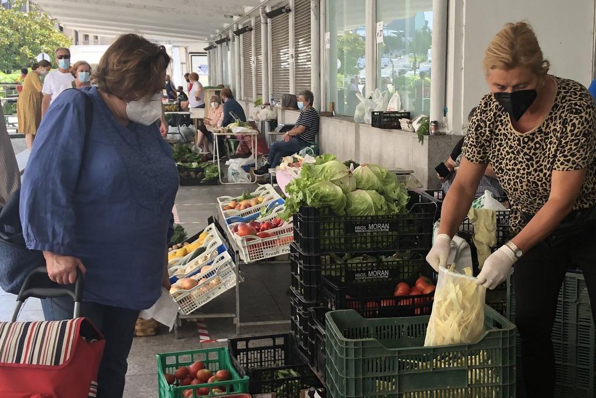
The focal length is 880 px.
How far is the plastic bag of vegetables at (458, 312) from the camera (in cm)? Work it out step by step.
Edge pixels: (445, 267), (445, 345)
Physical span ≈ 33.4 cm
Apparent span = 345 − 267 = 78 px
Depth = focal length × physical span / apparent span = 880 × 33.4 / 78 = 376.8 cm
